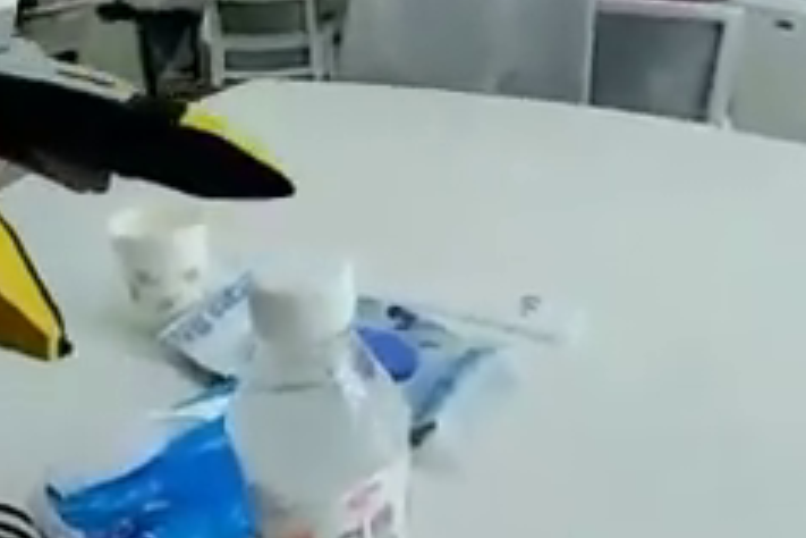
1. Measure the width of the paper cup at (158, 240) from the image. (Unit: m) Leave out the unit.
0.062
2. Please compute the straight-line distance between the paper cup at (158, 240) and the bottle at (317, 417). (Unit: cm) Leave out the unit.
30.4
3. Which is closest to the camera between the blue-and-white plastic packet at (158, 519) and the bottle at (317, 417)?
bottle
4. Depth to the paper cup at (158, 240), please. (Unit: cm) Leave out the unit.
49.0
